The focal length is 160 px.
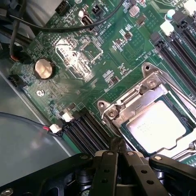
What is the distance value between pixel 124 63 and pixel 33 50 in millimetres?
98

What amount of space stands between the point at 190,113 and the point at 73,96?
0.114 m

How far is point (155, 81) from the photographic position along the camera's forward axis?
13.9 cm

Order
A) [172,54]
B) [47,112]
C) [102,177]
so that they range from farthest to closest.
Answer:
[47,112], [172,54], [102,177]

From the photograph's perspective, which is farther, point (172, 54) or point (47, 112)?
point (47, 112)

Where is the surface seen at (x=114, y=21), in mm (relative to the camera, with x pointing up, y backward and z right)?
(68, -144, 15)

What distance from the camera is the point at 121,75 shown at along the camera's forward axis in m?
0.153

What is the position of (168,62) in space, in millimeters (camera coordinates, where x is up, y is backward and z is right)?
(30, -137, 61)

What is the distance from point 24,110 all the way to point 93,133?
78mm

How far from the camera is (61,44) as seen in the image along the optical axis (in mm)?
162

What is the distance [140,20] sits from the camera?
0.137 metres

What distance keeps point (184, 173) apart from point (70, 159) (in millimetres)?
67

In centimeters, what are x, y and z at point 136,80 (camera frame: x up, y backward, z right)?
(1.6, -15.0, 3.7)

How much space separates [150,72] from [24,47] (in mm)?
138

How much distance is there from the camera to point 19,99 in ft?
0.587

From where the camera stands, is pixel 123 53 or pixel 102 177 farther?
pixel 123 53

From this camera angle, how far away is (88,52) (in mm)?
157

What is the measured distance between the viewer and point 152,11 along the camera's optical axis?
0.134 meters

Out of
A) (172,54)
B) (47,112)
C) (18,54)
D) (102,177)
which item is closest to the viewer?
(102,177)

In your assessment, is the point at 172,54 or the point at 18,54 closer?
the point at 172,54

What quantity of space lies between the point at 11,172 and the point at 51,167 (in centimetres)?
5.3

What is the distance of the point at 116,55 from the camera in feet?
0.492

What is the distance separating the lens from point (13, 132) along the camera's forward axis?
148 millimetres
